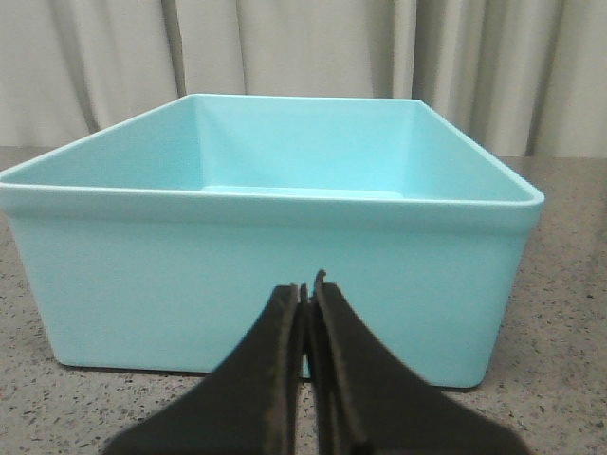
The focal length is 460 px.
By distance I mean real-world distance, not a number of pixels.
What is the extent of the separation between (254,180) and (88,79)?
32.6 cm

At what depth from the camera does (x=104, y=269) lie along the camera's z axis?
0.211 m

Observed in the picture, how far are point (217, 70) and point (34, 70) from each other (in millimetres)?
257

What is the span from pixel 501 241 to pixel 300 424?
0.409 ft

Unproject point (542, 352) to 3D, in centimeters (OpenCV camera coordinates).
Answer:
(13.2, 8.1, 25.9)

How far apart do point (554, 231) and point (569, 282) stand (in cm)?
10.0

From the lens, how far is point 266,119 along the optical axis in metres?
0.489

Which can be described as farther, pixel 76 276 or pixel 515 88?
pixel 515 88

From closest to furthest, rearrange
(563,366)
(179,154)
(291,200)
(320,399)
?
(320,399)
(291,200)
(563,366)
(179,154)

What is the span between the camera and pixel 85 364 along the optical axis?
0.781ft

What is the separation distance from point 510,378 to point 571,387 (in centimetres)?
2.9

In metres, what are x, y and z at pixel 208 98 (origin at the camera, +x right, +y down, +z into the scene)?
(-0.100, -0.113, 0.485)

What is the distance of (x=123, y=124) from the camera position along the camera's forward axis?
32.1 cm

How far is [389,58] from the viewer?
655 millimetres

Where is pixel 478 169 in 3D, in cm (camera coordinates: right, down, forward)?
(9.9, -2.1, 26.5)

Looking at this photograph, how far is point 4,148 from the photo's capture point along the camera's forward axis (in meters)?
0.687

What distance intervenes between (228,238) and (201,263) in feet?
0.061

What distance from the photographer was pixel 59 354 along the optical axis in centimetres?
23.6

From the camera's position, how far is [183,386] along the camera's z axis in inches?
9.09

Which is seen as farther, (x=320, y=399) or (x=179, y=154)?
(x=179, y=154)

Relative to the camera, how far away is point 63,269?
0.213m

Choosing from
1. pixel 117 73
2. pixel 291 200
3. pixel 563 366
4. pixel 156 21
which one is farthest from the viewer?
pixel 117 73

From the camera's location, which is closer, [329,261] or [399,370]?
[399,370]
